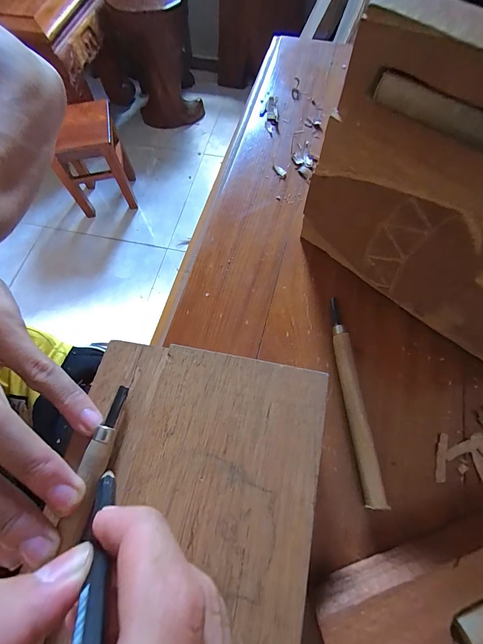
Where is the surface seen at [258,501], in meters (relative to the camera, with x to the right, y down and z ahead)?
(0.007, 0.079, 0.129)

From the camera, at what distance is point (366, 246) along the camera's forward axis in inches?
7.45

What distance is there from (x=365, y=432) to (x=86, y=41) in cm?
154.5

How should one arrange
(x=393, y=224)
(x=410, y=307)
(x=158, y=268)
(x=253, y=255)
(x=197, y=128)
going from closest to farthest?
(x=393, y=224)
(x=410, y=307)
(x=253, y=255)
(x=158, y=268)
(x=197, y=128)

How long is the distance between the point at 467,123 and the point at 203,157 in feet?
4.407

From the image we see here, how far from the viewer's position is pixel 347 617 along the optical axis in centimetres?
12.1

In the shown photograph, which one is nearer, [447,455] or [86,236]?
[447,455]

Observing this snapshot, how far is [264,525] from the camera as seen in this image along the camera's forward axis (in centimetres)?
12.6

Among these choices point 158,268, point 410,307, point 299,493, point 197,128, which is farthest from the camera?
point 197,128

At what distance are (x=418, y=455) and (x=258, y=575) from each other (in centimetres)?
11.4

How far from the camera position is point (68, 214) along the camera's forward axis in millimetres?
1119

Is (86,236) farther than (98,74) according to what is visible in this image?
No

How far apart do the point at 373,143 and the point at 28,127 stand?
0.879ft

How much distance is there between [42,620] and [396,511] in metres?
0.167

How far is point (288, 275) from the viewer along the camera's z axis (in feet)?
0.732

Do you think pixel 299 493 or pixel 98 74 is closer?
pixel 299 493

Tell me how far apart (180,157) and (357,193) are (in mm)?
1331

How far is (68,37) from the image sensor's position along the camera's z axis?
3.417 feet

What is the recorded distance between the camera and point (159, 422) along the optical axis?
143mm

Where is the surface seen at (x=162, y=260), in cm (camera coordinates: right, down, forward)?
(-28.9, -22.4, 107.4)

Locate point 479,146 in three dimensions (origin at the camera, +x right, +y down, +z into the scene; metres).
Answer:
(0.095, -0.070, 0.118)

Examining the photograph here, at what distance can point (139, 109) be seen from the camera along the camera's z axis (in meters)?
1.377

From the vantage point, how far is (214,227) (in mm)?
243
